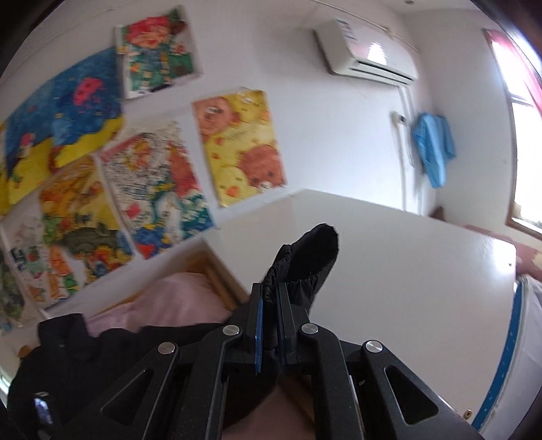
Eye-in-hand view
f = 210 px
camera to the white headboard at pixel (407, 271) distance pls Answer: It's about 29.4 centimeters away.
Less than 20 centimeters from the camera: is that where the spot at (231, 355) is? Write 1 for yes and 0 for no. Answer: 1
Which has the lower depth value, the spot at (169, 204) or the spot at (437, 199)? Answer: Looks like the spot at (169, 204).
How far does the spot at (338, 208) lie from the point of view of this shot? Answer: 55.7 centimeters, roughly.
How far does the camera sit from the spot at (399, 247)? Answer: 34.9 centimeters, roughly.
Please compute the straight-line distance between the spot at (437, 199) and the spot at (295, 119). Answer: About 165.6 centimeters.
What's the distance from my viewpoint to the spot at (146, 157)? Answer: Estimated at 50.1 centimeters.
